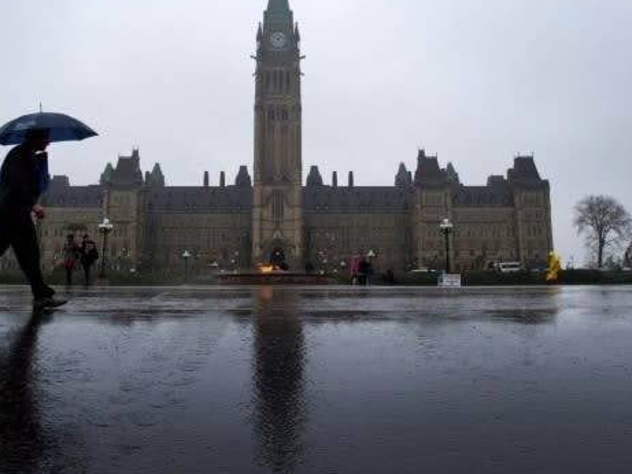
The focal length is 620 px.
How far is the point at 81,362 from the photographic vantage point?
3.22m

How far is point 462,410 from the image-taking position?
2359 millimetres

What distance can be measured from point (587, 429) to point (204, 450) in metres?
1.28

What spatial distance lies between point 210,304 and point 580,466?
6407 mm

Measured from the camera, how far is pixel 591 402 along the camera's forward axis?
2525 millimetres

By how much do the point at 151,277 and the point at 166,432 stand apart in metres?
33.0

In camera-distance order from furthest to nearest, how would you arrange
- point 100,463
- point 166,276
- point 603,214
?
point 603,214
point 166,276
point 100,463

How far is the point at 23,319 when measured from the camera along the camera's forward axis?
5.20 meters

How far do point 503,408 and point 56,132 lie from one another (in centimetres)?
581

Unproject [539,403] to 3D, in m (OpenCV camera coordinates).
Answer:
(0.87, 0.65, 2.48)

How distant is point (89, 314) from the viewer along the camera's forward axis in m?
5.81

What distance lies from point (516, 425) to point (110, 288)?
44.0 ft

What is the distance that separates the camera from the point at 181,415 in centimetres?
221

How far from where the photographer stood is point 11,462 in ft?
5.64

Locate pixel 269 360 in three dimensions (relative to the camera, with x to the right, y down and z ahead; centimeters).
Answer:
(-25, 67, 333)

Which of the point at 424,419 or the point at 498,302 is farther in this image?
the point at 498,302

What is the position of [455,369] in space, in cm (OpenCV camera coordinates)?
(70, 67, 316)

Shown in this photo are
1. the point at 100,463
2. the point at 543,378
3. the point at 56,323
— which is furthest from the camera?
the point at 56,323

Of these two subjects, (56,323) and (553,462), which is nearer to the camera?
(553,462)

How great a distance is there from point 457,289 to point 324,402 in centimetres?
1221

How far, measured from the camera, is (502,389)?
2.70 meters

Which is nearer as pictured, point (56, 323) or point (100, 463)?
point (100, 463)

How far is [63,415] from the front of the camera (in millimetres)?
2197
